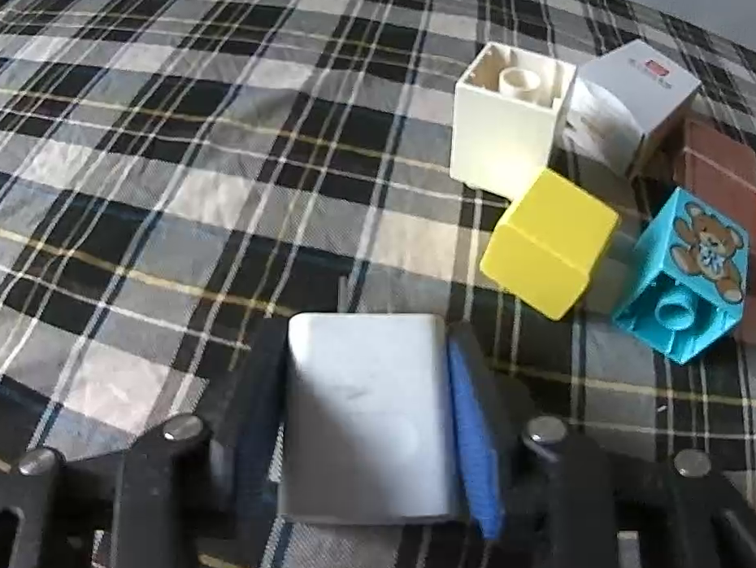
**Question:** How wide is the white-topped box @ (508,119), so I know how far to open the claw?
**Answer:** My estimate is 33 millimetres.

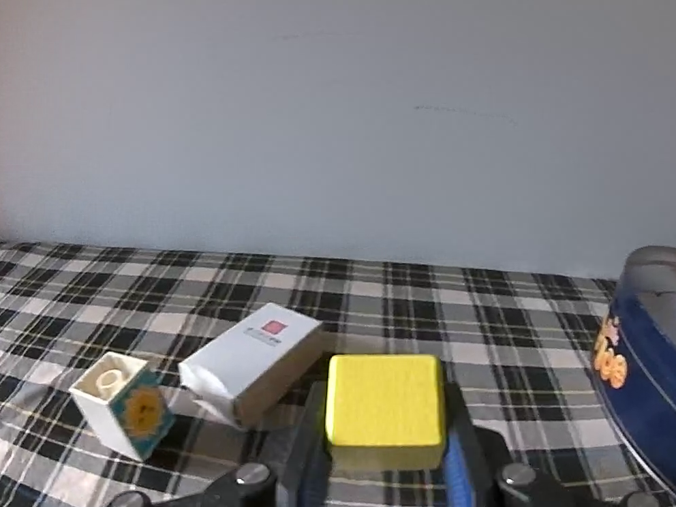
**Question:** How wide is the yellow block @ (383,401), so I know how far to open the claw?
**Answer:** My estimate is 28 millimetres.

